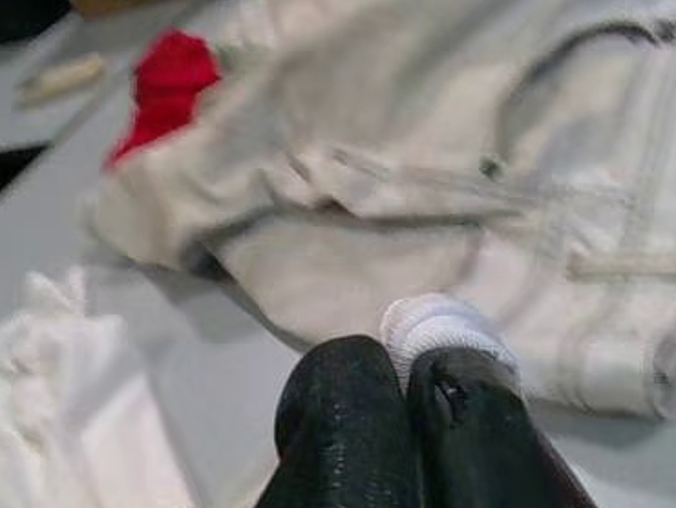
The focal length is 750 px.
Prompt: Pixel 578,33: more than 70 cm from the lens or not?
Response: no

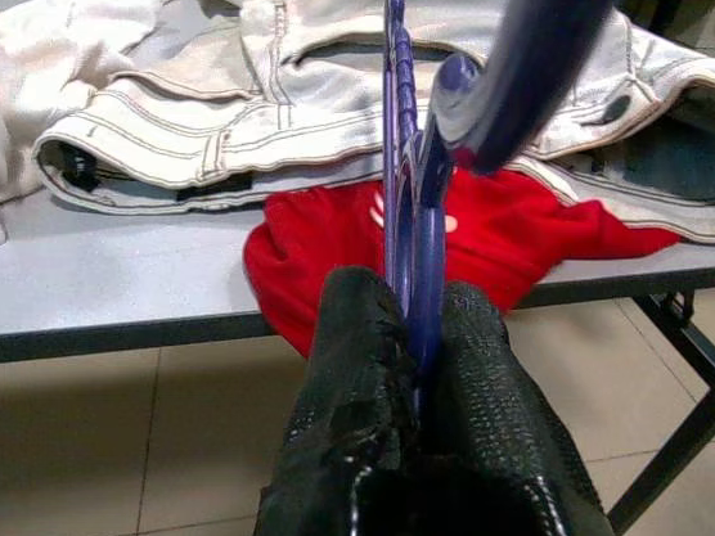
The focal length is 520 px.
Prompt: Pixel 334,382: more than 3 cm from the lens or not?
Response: yes

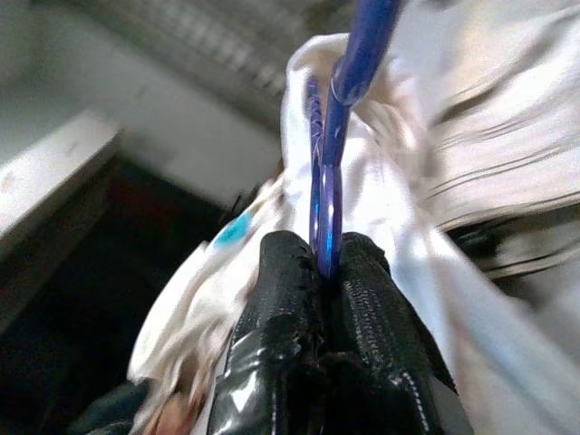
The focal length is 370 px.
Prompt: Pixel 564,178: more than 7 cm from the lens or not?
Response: yes

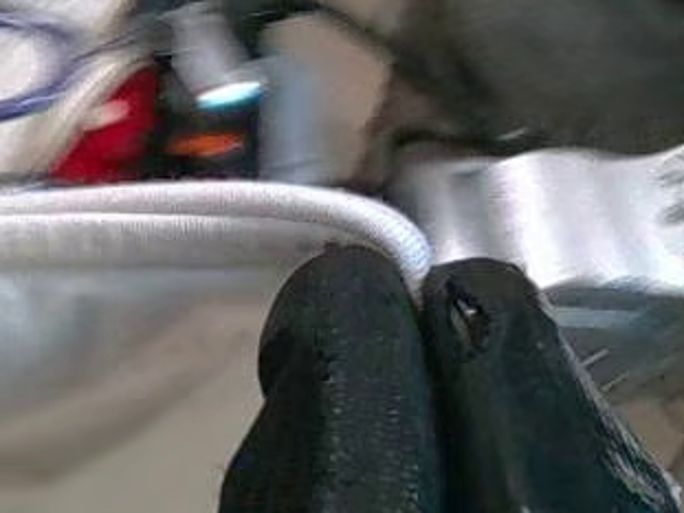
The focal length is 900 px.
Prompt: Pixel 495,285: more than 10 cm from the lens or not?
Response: no

